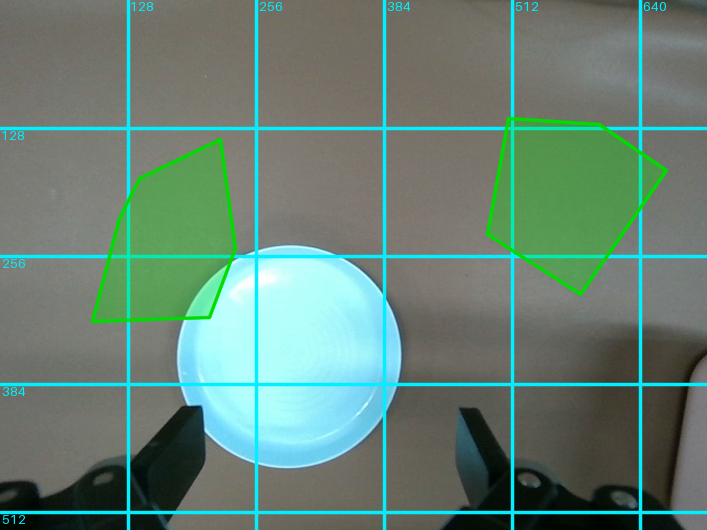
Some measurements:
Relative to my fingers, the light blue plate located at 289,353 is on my left.
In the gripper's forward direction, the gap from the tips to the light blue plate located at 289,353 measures 204 millimetres.
